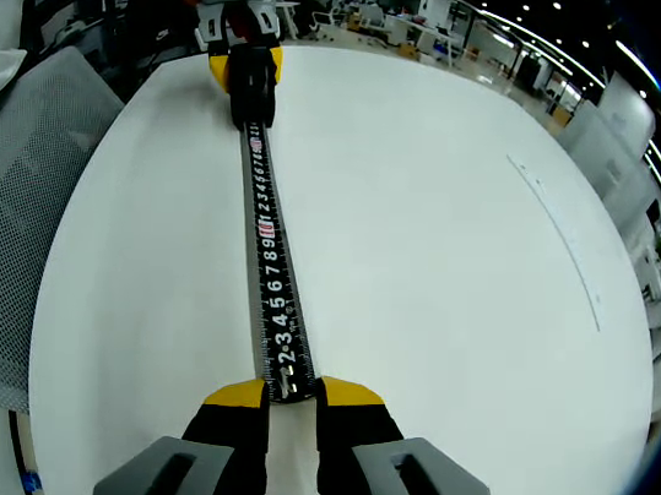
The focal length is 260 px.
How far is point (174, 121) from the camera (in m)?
0.269
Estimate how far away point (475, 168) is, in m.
0.237
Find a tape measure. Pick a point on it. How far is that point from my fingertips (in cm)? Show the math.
Where the fingertips would meet: pixel (301, 367), depth ≈ 12.5 cm
Tape measure: pixel (288, 374), depth ≈ 11.4 cm
Ahead = object depth − fingertip depth = 11.4 − 12.5 = -1.1 cm
Right of the fingertips ≈ -0.7 cm
Down from the fingertips ≈ -0.2 cm
Distance = √(ahead² + right² + down²) = √((-1.1)² + (-0.7)² + (-0.2)²) = 1.3 cm
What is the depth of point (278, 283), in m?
0.152
